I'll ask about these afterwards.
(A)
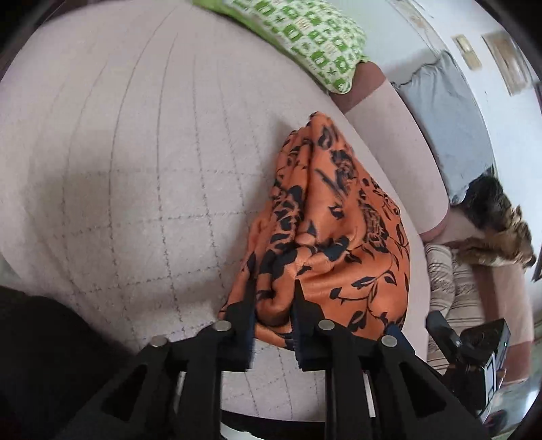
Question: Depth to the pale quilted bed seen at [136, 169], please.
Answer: 12.1 cm

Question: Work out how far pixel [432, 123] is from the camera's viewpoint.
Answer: 54.6 cm

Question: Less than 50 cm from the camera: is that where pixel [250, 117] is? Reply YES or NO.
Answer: YES

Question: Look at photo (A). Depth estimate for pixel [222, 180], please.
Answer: 16.7 cm

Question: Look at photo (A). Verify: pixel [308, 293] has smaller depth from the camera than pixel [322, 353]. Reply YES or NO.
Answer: NO

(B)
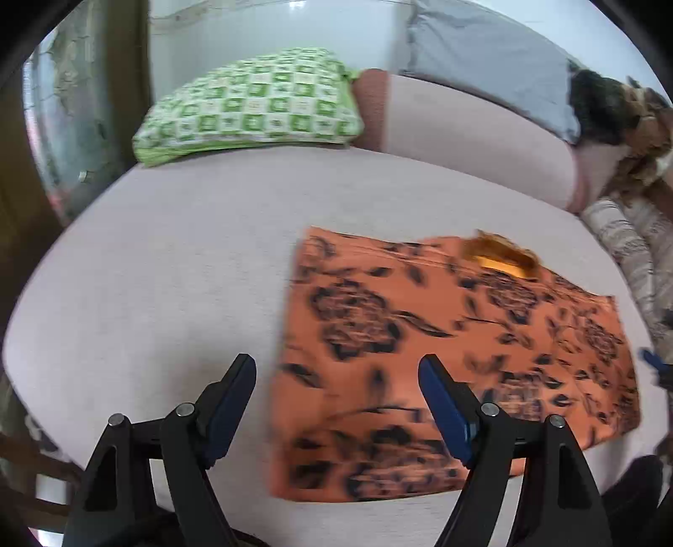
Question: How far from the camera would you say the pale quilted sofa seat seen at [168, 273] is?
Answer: 25.2 cm

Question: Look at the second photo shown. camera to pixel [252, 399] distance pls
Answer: 17.7 cm

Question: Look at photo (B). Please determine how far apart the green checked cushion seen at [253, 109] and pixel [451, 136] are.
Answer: 47.0 cm

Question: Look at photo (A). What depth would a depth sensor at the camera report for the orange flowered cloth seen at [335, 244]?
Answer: 17.6 cm

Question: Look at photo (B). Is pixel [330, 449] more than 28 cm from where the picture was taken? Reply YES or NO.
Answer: NO

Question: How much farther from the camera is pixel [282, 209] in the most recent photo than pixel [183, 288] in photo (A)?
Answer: 22.5 cm

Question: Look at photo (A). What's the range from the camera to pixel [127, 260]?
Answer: 10.3 cm

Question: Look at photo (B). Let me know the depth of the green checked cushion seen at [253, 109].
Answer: 41.0 cm

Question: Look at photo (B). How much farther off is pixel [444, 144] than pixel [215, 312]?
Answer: 31.4 cm

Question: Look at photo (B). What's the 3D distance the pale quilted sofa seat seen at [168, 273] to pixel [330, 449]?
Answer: 24.8 cm

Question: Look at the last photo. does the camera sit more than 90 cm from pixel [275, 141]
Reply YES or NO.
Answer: NO

